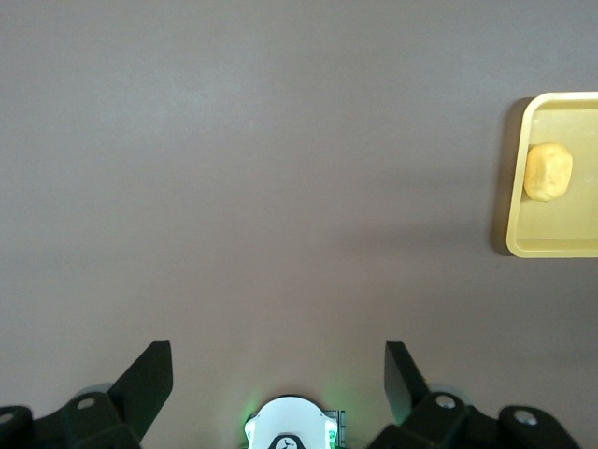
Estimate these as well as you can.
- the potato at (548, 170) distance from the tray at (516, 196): 6 cm
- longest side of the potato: 9 cm
